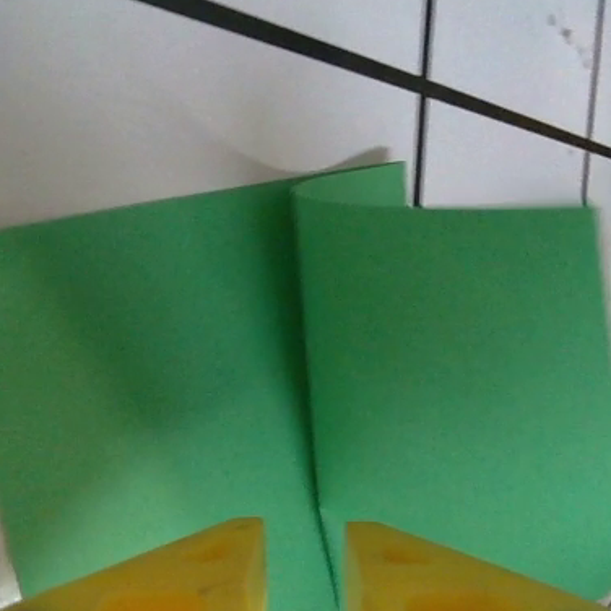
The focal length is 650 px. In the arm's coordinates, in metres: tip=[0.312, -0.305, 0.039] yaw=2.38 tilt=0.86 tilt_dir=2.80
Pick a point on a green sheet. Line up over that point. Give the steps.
Green sheet: at (135, 345)
Where the gripper would land: (186, 497)
Error right in the picture ~ -0.009 m
Error up in the picture ~ 0.028 m
Picture right, in the arm's axes = (cos(yaw), sin(yaw)) = (cos(2.38), sin(2.38)) = (-0.724, 0.690)
Picture up, in the arm's axes = (-sin(yaw), cos(yaw)) = (-0.690, -0.724)
Move = error right * picture right + error up * picture up = -0.009 * (-0.724, 0.690) + 0.028 * (-0.690, -0.724) = (-0.013, -0.026) m
New position = tip + move = (0.312, -0.305) + (-0.013, -0.026) = (0.299, -0.331) m
Distance to move = sqrt((-0.013)**2 + (-0.026)**2) = 0.029 m
Lined up already (within 0.02 m)? 0.029 >= 0.02, so no
